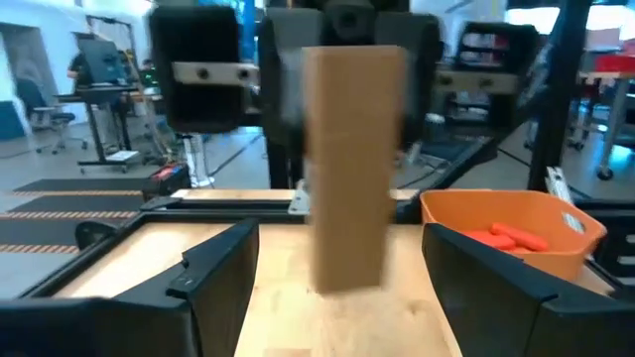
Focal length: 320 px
<question>Euclidean distance, fingertips → the block located at (354, 164) in mm? No need to be exact.</question>
<answer>approximately 27 mm</answer>
